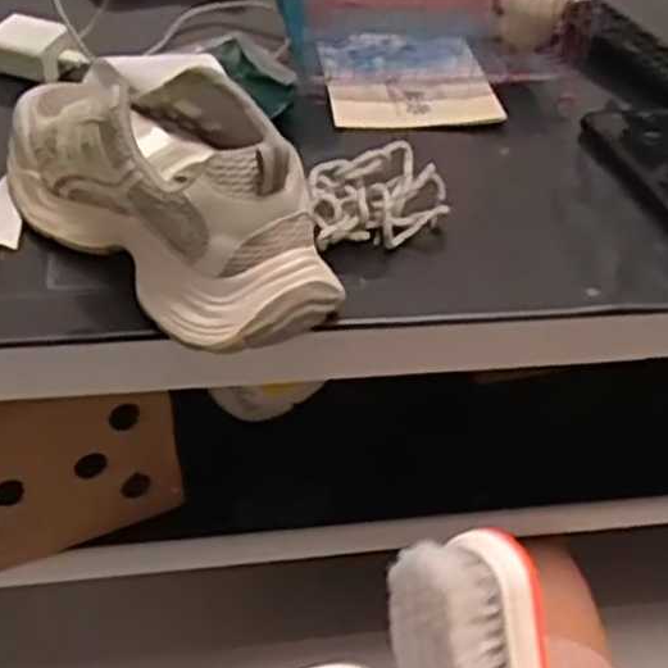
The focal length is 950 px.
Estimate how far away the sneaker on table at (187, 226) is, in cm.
52.5
